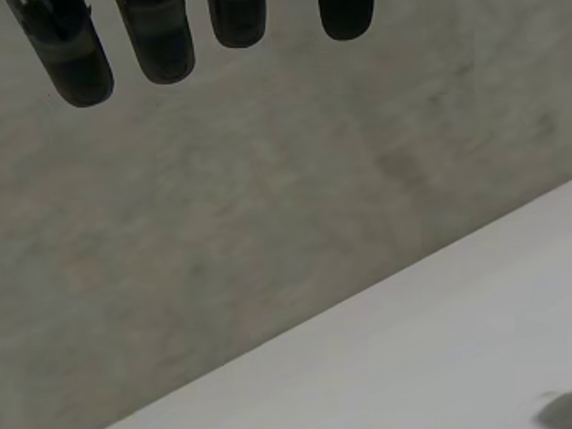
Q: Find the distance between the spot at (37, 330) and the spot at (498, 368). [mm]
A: Somewhere around 460 millimetres.
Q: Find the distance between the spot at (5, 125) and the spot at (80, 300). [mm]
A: Somewhere around 176 millimetres.
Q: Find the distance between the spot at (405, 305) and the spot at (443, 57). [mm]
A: Somewhere around 287 millimetres.
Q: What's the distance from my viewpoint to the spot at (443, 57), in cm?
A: Roughly 70.7 centimetres.
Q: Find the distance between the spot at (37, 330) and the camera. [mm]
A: 655 millimetres from the camera.
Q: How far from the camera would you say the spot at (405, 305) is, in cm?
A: I'd say 58.5 centimetres.
